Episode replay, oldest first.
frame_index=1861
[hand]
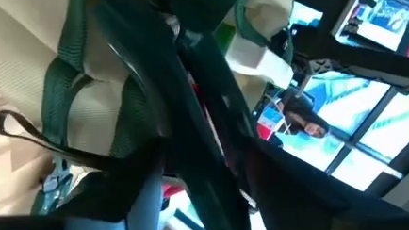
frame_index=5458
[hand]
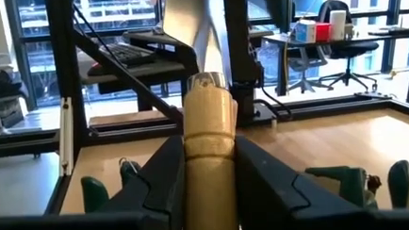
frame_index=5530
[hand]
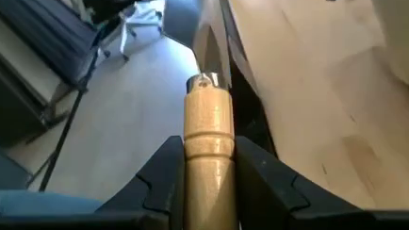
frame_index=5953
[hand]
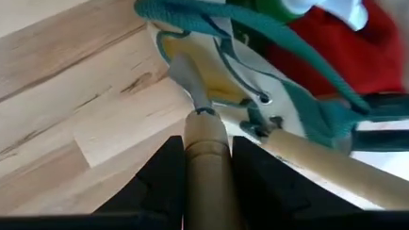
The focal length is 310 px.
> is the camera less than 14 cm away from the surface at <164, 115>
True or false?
false
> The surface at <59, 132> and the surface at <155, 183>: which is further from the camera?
the surface at <59, 132>
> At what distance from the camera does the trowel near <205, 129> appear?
10.4 cm
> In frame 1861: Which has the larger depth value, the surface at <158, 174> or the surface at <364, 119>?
the surface at <364, 119>
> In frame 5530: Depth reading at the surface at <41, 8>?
250.2 cm
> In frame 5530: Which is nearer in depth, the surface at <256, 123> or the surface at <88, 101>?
the surface at <256, 123>
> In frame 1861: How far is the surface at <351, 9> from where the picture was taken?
91.8 cm
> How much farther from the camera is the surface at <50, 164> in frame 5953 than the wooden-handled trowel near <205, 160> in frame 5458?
16.6 cm
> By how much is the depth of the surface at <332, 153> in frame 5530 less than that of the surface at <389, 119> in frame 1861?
306.3 cm
